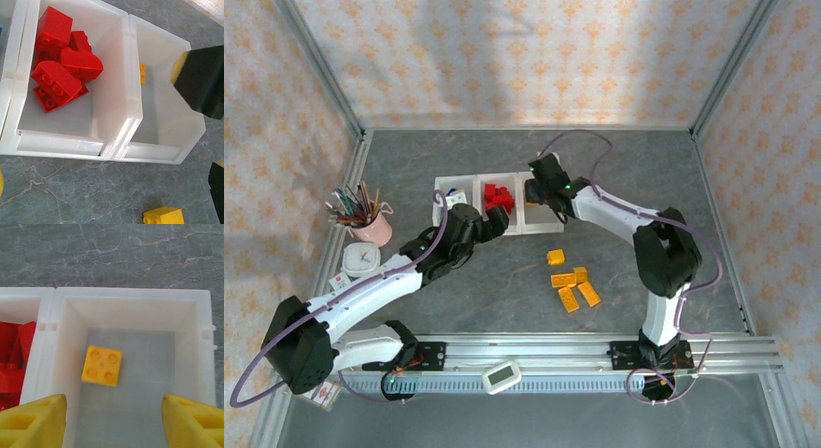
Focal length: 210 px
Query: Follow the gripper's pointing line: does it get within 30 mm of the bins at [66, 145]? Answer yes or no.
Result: no
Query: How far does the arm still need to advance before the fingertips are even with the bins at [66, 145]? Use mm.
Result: 100 mm ahead.
